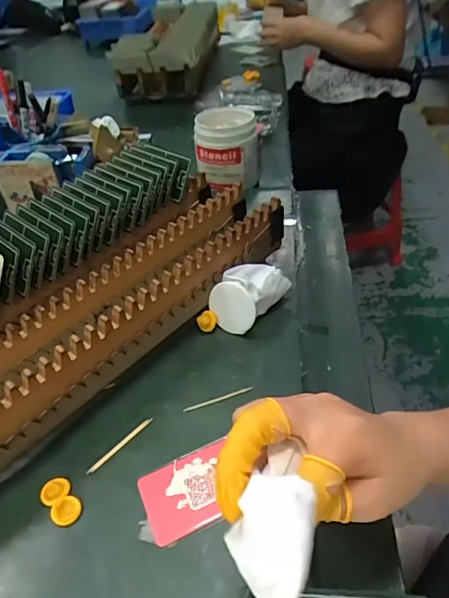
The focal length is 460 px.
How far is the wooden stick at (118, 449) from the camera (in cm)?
36.8
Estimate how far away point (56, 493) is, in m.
0.340
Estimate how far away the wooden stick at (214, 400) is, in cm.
39.5
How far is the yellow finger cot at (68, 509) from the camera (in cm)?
33.1
